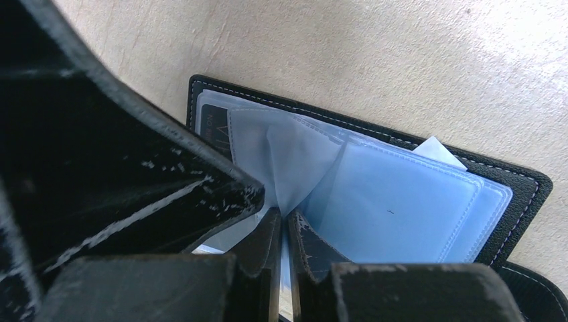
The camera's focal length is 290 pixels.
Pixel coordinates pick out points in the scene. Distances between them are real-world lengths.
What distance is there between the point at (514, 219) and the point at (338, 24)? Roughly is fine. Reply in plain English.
Looks like 10 cm.
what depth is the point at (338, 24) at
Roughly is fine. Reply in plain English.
Maybe 12 cm.
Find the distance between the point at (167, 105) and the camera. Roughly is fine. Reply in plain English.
16 cm, roughly.
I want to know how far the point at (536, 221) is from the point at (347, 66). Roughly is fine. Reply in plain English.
Roughly 10 cm in a straight line.
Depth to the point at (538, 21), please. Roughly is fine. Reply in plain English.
Close to 9 cm.
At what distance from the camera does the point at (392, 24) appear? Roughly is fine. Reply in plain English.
The point at (392, 24) sits about 11 cm away.
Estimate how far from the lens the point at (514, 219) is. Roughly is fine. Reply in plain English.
It's 11 cm away.
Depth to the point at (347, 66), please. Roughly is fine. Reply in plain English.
12 cm, roughly.
